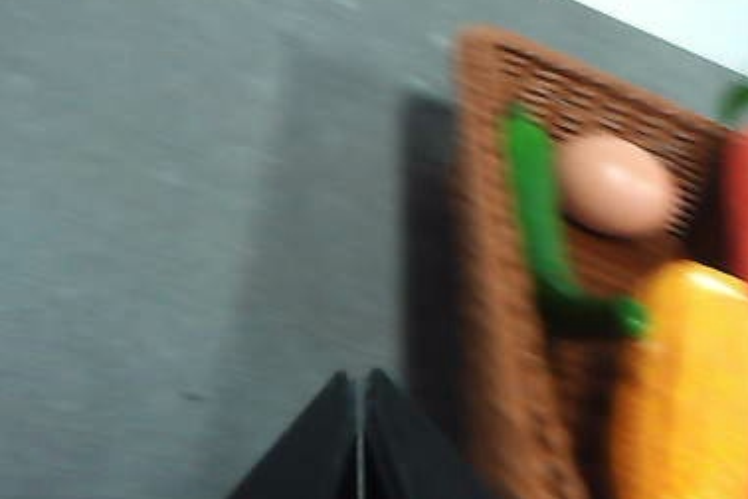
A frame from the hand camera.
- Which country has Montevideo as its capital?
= Uruguay
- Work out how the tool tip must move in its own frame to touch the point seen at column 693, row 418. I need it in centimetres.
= right by 9.6, down by 8.7, forward by 11.8
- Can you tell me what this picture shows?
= A blurry view past dark gripper fingers shows a brown woven container on a grey surface, holding a curved green item, a brown egg, and yellow and red items.
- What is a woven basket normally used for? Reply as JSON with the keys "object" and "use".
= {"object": "woven basket", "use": "holding and carrying things such as food"}
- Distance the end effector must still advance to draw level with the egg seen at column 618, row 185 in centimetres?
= 26.4
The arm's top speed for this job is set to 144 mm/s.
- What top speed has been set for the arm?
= The arm's top speed is set to 144 mm/s.
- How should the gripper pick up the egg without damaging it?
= Close the fingers slowly around it with a light, even grip so the shell doesn't crack.
